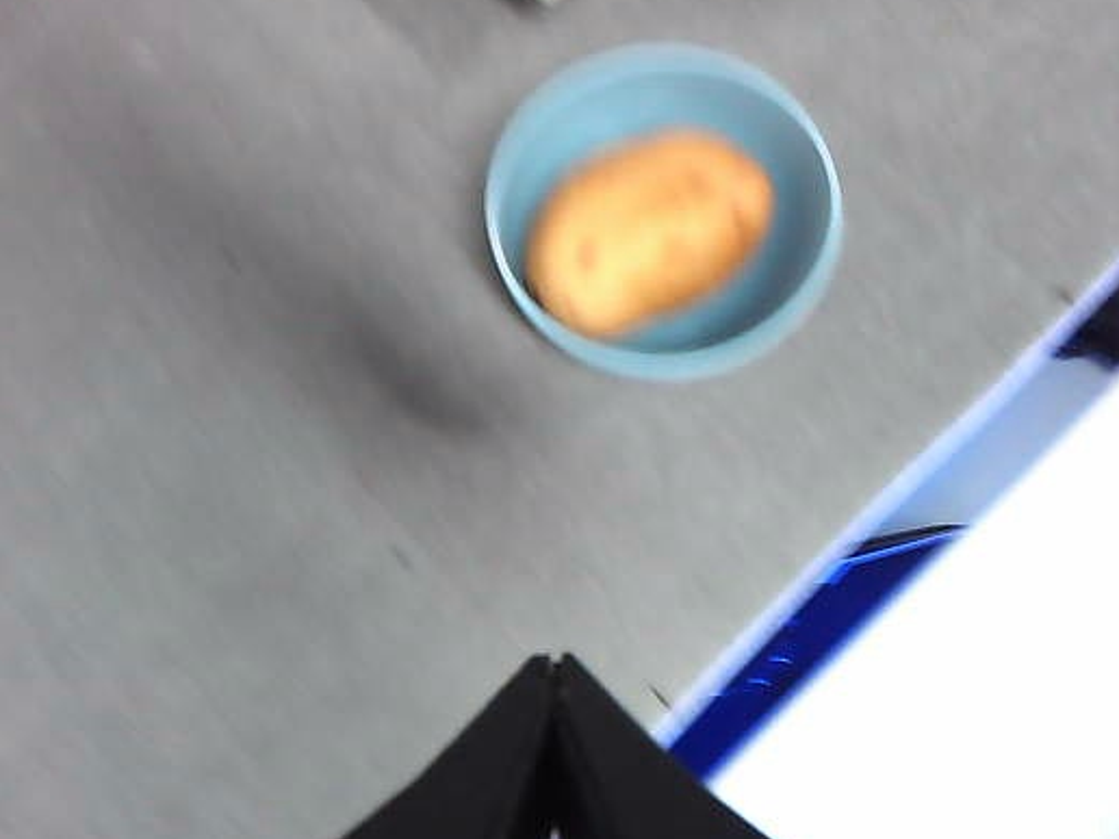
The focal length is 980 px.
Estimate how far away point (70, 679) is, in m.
0.371
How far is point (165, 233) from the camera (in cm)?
41.4
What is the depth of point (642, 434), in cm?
38.5
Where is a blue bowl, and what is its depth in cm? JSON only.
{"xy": [614, 96], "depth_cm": 35.8}
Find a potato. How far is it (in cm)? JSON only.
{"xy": [662, 215], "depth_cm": 34.9}
